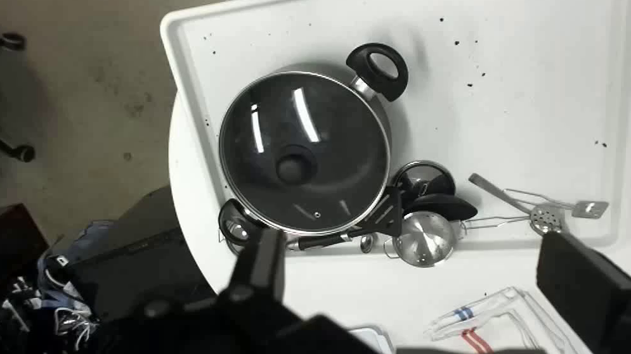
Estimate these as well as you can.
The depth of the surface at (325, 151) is 26.4 in.
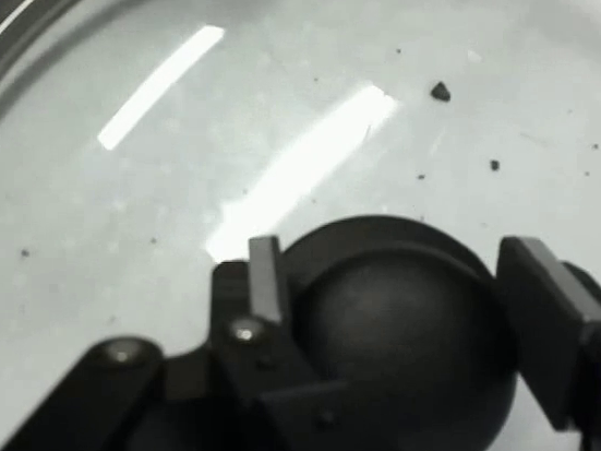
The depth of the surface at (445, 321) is 6.2 in.
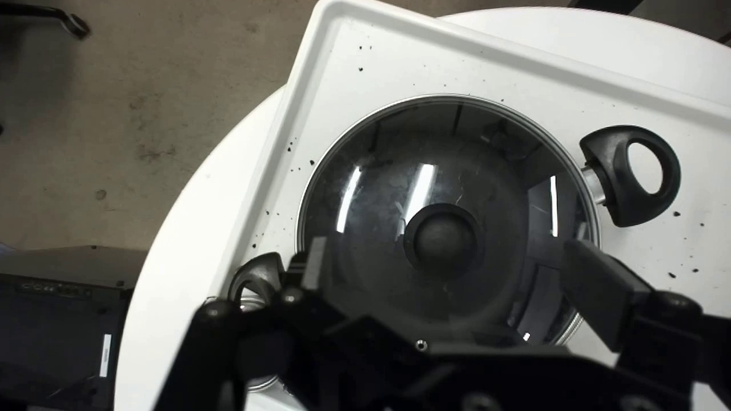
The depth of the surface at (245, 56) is 49.8 in.
